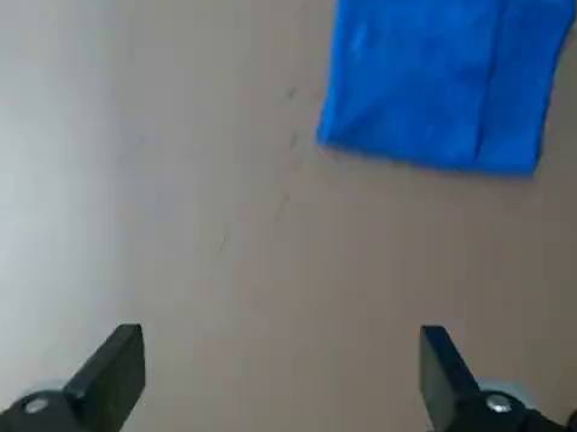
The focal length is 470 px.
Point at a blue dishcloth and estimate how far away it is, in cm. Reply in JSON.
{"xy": [444, 54], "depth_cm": 34.3}
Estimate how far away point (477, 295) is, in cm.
39.0
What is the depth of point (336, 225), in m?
0.37
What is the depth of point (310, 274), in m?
0.38
